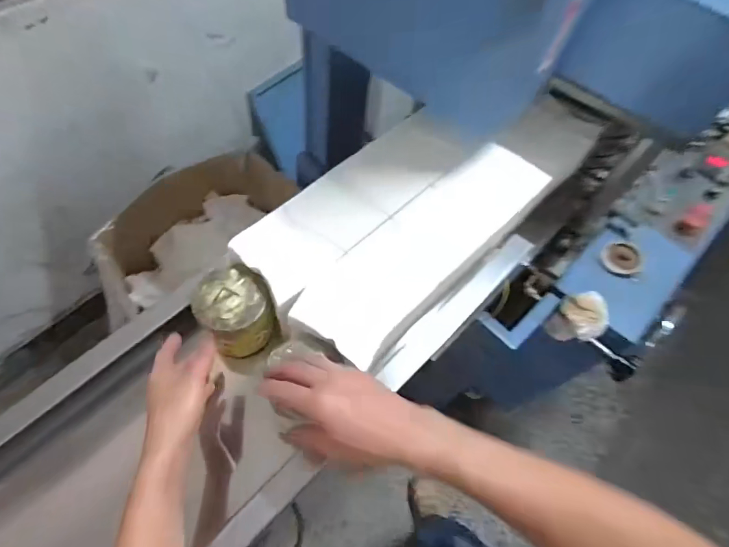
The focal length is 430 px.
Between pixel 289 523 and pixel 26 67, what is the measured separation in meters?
1.399

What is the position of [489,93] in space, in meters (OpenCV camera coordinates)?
(0.172, -0.252, 0.619)

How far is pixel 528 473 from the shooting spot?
37.7 centimetres

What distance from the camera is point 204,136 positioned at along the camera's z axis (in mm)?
1270

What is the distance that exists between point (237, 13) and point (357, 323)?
3.636 ft

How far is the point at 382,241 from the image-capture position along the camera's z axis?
562 mm

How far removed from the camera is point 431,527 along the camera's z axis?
1.255 m

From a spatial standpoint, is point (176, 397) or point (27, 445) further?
point (27, 445)

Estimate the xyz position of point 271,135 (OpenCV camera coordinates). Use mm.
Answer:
(-333, -486, 1478)

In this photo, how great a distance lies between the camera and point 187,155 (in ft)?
4.090

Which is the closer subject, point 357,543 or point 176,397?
point 176,397

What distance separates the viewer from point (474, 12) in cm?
59.8

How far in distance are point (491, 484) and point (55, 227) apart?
1.344 metres

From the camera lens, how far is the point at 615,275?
2.999 feet

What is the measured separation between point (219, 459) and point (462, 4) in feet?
2.396

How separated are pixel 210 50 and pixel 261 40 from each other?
0.572ft

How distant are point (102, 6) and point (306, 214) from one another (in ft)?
2.886

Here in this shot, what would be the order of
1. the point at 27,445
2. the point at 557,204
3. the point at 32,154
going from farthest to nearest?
the point at 32,154 → the point at 557,204 → the point at 27,445

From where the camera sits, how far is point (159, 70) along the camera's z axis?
1.095m

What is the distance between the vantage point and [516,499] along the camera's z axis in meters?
0.367

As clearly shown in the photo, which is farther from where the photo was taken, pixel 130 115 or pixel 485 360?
pixel 485 360

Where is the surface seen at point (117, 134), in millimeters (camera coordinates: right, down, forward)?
(-698, -392, 1140)

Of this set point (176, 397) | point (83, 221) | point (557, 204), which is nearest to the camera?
point (176, 397)
